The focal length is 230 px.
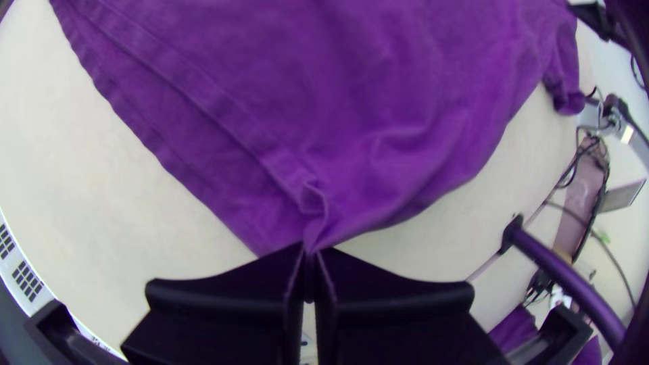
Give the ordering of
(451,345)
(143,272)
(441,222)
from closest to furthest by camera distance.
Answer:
(451,345), (143,272), (441,222)

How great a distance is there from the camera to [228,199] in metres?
0.138

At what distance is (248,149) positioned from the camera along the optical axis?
0.428 ft

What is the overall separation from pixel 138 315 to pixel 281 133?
24.0 cm

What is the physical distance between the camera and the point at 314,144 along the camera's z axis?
0.449 feet

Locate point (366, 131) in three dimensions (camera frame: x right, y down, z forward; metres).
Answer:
(0.036, -0.035, 0.139)

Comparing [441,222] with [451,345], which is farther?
[441,222]

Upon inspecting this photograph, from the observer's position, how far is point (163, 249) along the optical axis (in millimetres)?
147

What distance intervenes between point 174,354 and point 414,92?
0.169 meters

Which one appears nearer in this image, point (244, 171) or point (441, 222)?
point (244, 171)

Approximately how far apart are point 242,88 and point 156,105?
2.14 inches

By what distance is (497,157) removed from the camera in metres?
0.169

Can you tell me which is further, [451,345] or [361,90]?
[361,90]

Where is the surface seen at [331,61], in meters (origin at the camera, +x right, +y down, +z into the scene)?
(0.014, -0.074, 0.122)

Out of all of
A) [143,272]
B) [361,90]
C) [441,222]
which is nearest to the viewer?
[361,90]

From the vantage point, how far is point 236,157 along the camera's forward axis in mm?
132

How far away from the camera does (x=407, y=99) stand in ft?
0.443

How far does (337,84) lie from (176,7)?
112mm

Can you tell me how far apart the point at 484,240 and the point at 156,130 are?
325mm

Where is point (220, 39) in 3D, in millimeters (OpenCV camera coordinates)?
(-49, -83, 106)

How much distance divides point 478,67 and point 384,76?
9.7 centimetres

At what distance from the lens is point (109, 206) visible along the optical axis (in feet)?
0.417

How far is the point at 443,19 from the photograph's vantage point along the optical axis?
119 mm
